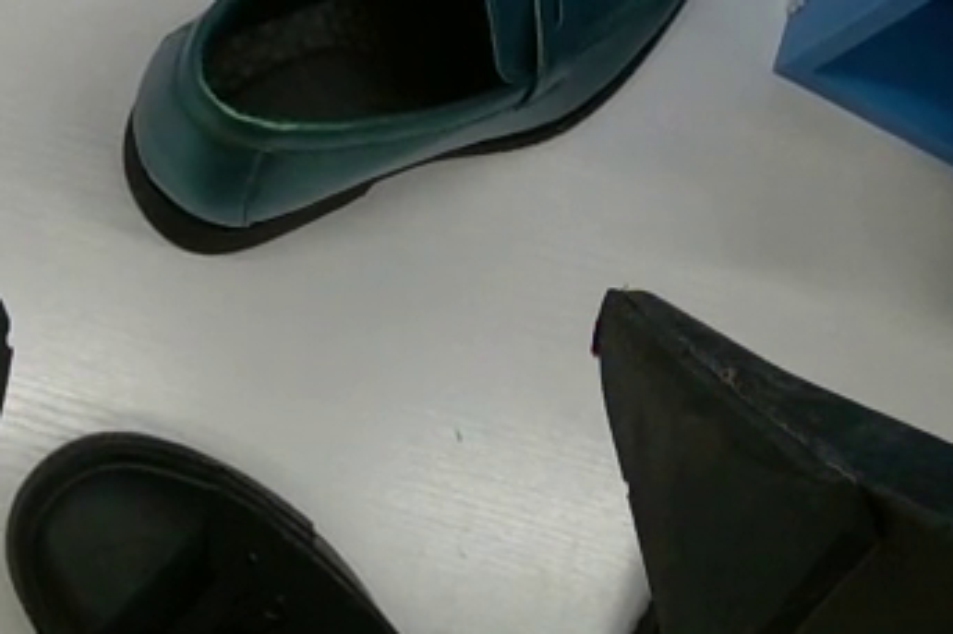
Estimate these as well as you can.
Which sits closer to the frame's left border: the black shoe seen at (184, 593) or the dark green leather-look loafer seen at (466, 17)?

The black shoe

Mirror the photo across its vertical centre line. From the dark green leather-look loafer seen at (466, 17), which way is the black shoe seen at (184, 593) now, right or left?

Right

